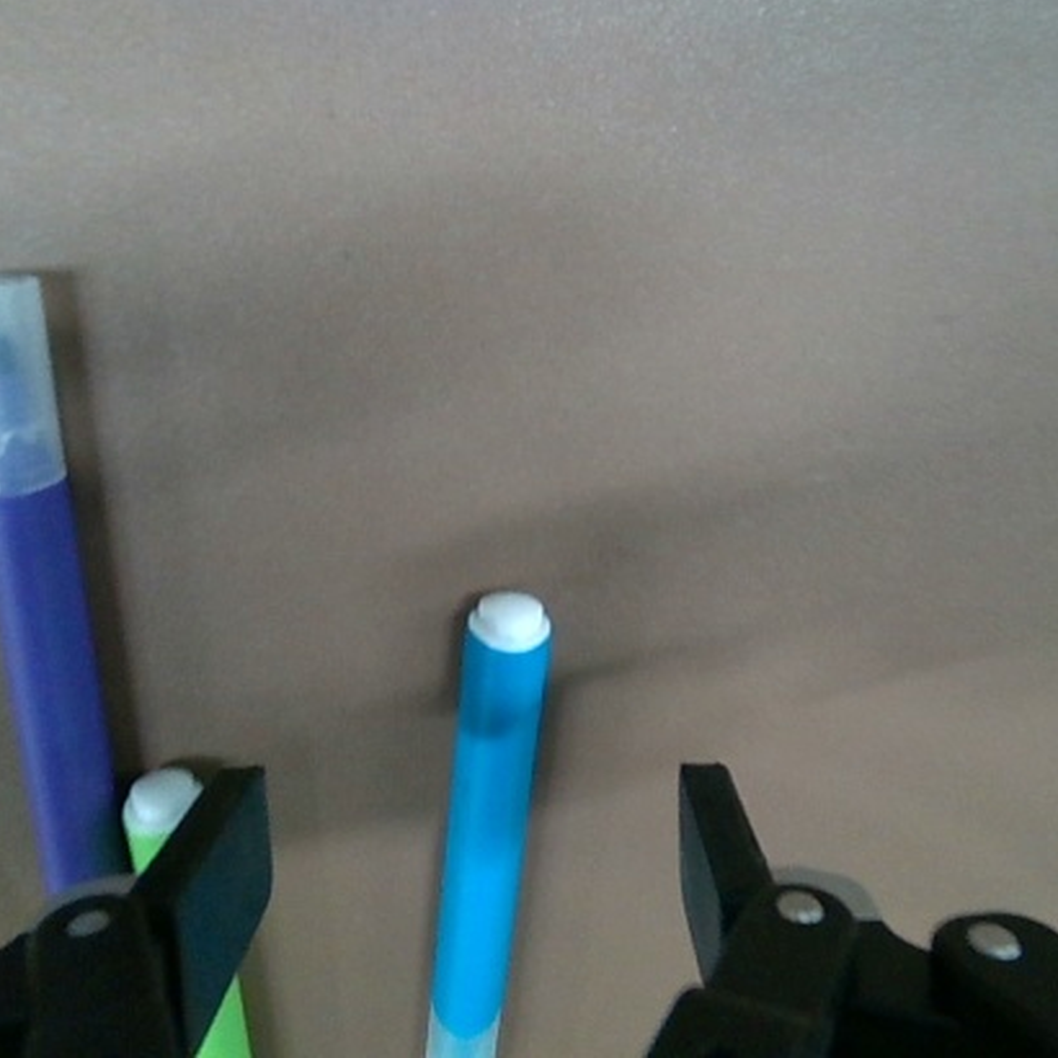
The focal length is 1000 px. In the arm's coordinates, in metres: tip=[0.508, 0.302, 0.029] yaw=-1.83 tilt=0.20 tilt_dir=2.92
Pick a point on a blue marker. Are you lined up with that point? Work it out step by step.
Blue marker: at (507, 643)
Where the gripper would land: (477, 722)
Gap right in the image ~ 0.005 m
Gap up in the image ~ 0.016 m
Image right, in the arm's axes = (cos(yaw), sin(yaw)) = (cos(-1.83), sin(-1.83)) = (-0.256, -0.967)
Image up, in the arm's axes = (-sin(yaw), cos(yaw)) = (0.967, -0.256)
Move = gap right * image right + gap up * image up = 0.005 * (-0.256, -0.967) + 0.016 * (0.967, -0.256) = (0.014, -0.009) m
Target = tip + move = (0.508, 0.302) + (0.014, -0.009) = (0.522, 0.293) m
Distance to move = sqrt(0.014**2 + (-0.009)**2) = 0.017 m
Lined up (within 0.02 m)? 0.017 < 0.02, so yes
